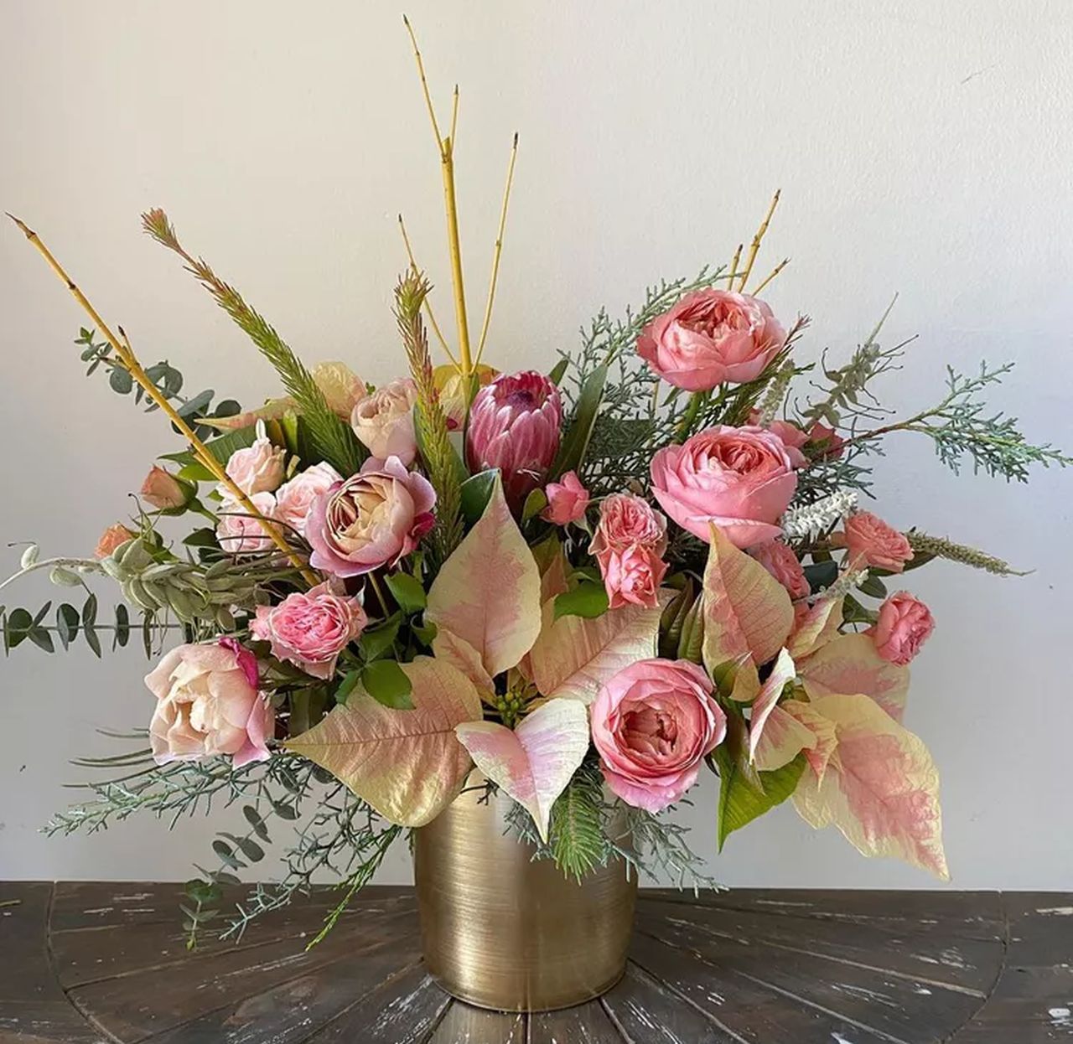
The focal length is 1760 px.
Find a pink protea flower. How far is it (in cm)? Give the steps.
Location: (515, 431)
Edges: (508, 502), (524, 370)
Span in the image = √((524 − 508)² + (502 − 370)²) = 133 px
Physical span ≈ 8.2 cm
Distance from the camera = focal length × physical span / span in the image = 1760 × 8.2 / 133 = 108.5 cm
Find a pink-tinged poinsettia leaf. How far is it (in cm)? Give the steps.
Location: (489, 589)
Edges: (489, 675), (496, 480)
Span in the image = √((496 − 489)² + (675 − 480)²) = 195 px
Physical span ≈ 11.9 cm
Distance from the camera = focal length × physical span / span in the image = 1760 × 11.9 / 195 = 107.4 cm
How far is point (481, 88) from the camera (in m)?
1.382
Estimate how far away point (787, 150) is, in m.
1.390
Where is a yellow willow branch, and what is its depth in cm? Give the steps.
Location: (165, 404)
Edges: (11, 214), (310, 581)
Span in the image = √((310 − 11)² + (581 − 214)²) = 473 px
Physical span ≈ 28.1 cm
Distance from the camera = focal length × physical span / span in the image = 1760 × 28.1 / 473 = 104.6 cm
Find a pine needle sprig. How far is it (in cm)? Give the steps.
Location: (429, 414)
Edges: (408, 272), (453, 550)
Span in the image = √((453 − 408)² + (550 − 272)²) = 282 px
Physical span ≈ 16.8 cm
Distance from the camera = focal length × physical span / span in the image = 1760 × 16.8 / 282 = 104.9 cm
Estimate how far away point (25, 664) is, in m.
1.481
